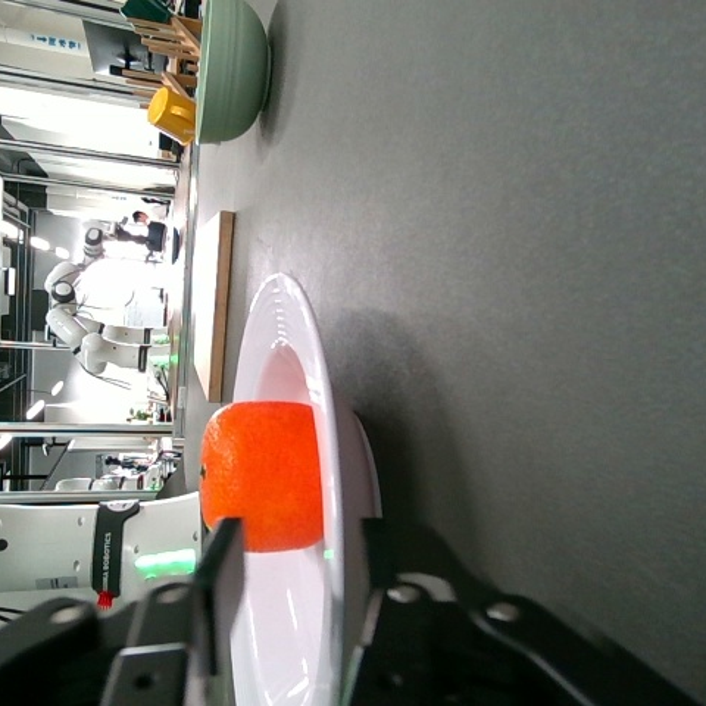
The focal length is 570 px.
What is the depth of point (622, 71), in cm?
11.2
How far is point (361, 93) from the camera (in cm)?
26.2
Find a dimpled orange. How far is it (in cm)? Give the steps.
Position in the image: (259, 474)
Edges: (261, 402), (261, 550)
Apparent span = 550 − 402 = 148 px
Real span ≈ 5.6 cm
Distance from the camera = focal length × real span / apparent span = 570 × 5.6 / 148 = 21.6 cm
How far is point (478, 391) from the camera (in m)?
0.155
